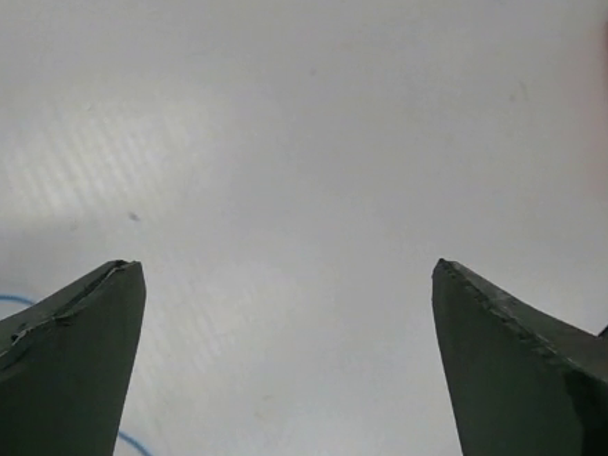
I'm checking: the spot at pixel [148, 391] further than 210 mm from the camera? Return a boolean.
True
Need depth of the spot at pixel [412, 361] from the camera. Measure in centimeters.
41.0 cm
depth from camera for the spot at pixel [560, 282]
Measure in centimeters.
50.1 cm
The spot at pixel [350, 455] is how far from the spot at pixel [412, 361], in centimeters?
7.4 cm
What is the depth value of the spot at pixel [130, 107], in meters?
0.292 m
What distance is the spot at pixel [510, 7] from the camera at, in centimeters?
44.5 cm
